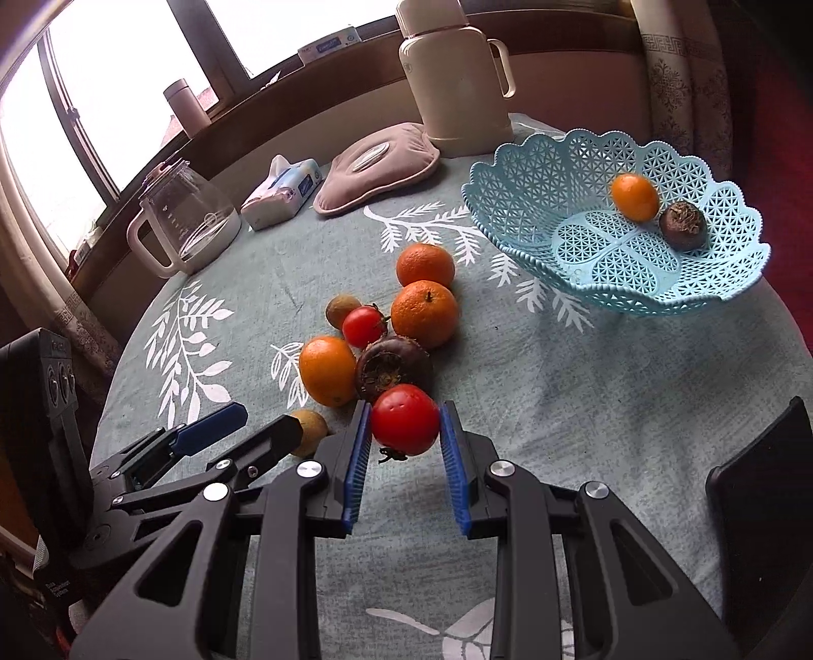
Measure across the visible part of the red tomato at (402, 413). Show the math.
True size ≈ 2.8 cm
Endpoints: (395, 385), (414, 456)
Size in pixels = √((414 - 395)² + (456 - 385)²) = 73 px
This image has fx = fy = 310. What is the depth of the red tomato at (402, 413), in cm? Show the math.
Depth = focal length · true size / size in pixels = 310 · 2.8 / 73 = 11.9 cm
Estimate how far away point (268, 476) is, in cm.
16.4
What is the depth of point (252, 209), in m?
0.414
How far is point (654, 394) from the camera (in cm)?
11.8
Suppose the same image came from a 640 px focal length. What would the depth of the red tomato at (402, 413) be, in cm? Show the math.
Depth = focal length · true size / size in pixels = 640 · 2.8 / 73 = 24.5 cm
